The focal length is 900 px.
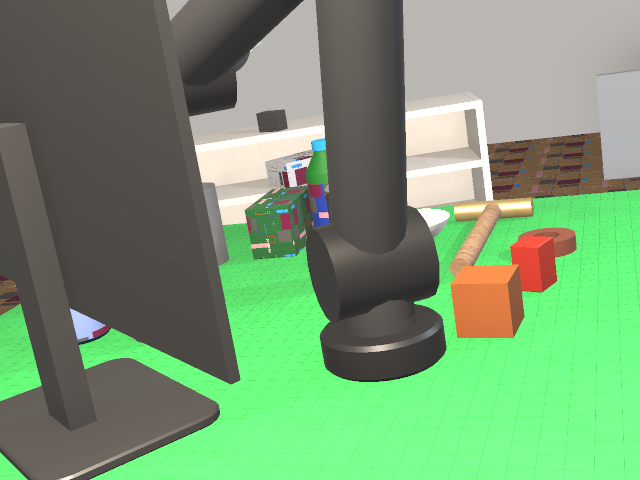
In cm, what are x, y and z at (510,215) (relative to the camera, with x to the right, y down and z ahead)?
(27.1, -3.5, 127.6)

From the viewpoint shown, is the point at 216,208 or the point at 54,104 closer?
the point at 54,104

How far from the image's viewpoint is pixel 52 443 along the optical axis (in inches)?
30.43

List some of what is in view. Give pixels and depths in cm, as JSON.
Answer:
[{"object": "box", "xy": [279, 222], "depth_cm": 126.3}]

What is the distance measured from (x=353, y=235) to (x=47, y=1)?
1.046 ft

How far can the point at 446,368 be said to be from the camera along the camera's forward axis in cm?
81.7

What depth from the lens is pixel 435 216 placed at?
1.271 m

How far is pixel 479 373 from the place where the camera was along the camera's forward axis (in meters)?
0.795

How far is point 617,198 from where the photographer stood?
129.5cm

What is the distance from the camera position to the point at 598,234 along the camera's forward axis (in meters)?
1.140

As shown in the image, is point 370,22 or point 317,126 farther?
point 317,126

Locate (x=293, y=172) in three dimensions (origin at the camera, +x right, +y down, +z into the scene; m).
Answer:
(-0.063, -0.161, 2.138)

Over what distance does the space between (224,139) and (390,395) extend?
4.668ft

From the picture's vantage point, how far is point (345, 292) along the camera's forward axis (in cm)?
79.0

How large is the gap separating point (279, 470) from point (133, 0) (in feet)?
1.191

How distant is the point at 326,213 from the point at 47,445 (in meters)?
0.628

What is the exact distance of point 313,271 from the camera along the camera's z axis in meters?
0.855

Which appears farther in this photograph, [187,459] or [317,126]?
[317,126]
